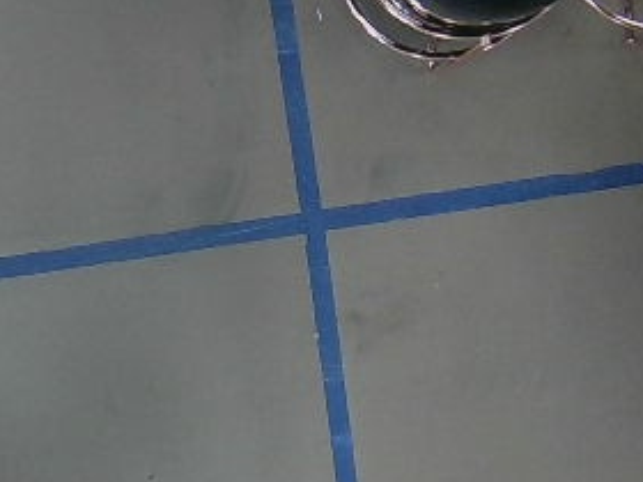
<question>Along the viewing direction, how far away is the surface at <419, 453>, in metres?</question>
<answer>About 0.504 m.</answer>
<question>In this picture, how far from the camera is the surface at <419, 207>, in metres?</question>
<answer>About 0.498 m.</answer>
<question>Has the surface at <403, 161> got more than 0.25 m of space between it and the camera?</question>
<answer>Yep.</answer>
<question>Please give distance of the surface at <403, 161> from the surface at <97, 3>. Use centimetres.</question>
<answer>About 15.4 cm.</answer>
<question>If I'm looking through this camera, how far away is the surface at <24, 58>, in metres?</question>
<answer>About 0.487 m.</answer>
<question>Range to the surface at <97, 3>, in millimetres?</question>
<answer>About 487 mm.</answer>
